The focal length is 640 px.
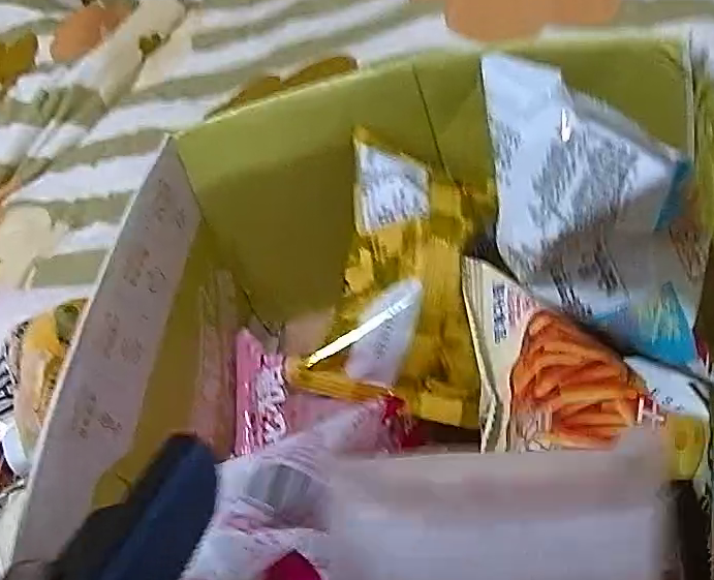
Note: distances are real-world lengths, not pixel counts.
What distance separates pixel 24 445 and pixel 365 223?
22.6 cm

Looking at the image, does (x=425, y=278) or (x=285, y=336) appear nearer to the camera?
(x=425, y=278)

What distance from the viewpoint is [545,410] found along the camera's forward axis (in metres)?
0.198

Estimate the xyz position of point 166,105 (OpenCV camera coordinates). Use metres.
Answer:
(-0.297, -0.274, 0.910)

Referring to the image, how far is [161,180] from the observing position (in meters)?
0.270

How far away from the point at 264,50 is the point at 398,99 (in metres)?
0.722

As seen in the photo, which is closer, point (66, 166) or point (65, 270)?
point (65, 270)

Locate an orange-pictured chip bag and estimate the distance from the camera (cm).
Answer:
[565, 379], 20.2 cm

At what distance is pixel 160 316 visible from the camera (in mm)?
247

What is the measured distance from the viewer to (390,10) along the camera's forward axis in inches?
31.66

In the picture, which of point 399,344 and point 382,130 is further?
point 382,130

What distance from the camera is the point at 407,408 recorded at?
0.233m

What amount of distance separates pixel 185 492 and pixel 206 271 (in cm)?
20.3

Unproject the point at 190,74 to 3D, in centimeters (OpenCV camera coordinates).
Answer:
(-27.6, -33.8, 95.4)

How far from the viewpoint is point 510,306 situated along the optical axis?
0.739 feet

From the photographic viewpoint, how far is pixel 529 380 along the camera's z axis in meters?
0.207

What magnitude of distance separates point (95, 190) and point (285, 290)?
0.614 m

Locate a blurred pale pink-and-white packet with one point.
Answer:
(493, 573)

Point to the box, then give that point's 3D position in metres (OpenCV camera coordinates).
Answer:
[132,284], at (-0.086, -0.001, 0.232)

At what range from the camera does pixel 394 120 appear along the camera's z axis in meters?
0.268
